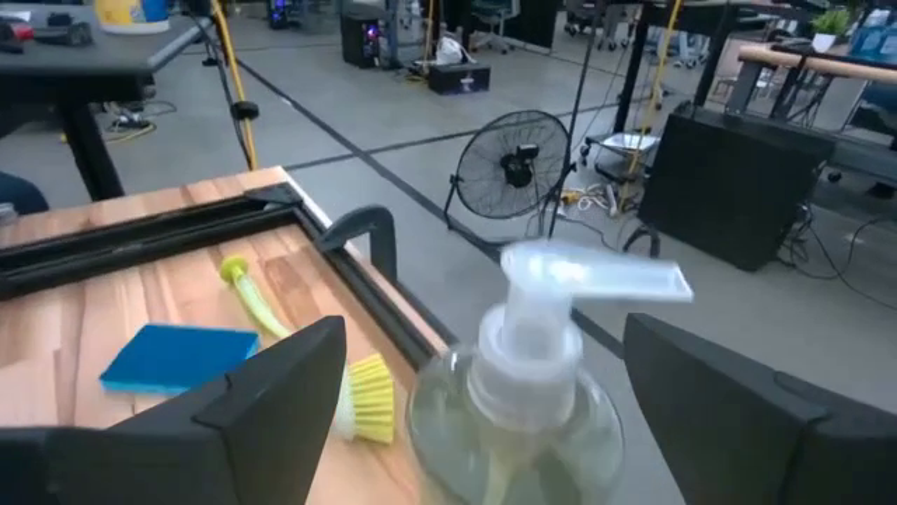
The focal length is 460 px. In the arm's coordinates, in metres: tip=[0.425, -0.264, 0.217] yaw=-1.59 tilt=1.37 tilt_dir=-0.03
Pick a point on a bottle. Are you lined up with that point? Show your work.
Bottle: at (515, 429)
Going straight down, the gripper lands at: (485, 358)
Offset right in the image ~ 0.009 m
Offset up in the image ~ -0.007 m
Image right, in the arm's axes = (cos(yaw), sin(yaw)) = (cos(-1.59), sin(-1.59)) = (-0.019, -1.000)
Image up, in the arm's axes = (-sin(yaw), cos(yaw)) = (1.000, -0.019)
Move = offset right * image right + offset up * image up = 0.009 * (-0.019, -1.000) + (-0.007) * (1.000, -0.019) = (-0.007, -0.009) m
Target = tip + move = (0.425, -0.264) + (-0.007, -0.009) = (0.418, -0.273) m
Length of the move = sqrt((-0.007)**2 + (-0.009)**2) = 0.011 m
Lined up (within 0.02 m)? 0.011 < 0.02, so yes
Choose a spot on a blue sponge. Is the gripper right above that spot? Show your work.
Blue sponge: at (173, 358)
Going straight down, the gripper lands at: (485, 358)
Offset right in the image ~ -0.227 m
Offset up in the image ~ 0.190 m
Image right, in the arm's axes = (cos(yaw), sin(yaw)) = (cos(-1.59), sin(-1.59)) = (-0.019, -1.000)
Image up, in the arm's axes = (-sin(yaw), cos(yaw)) = (1.000, -0.019)
Move = offset right * image right + offset up * image up = -0.227 * (-0.019, -1.000) + 0.190 * (1.000, -0.019) = (0.194, 0.223) m
Target = tip + move = (0.425, -0.264) + (0.194, 0.223) = (0.619, -0.041) m
Length of the move = sqrt(0.194**2 + 0.223**2) = 0.296 m
Lined up (within 0.02 m)? 0.296 >= 0.02, so no
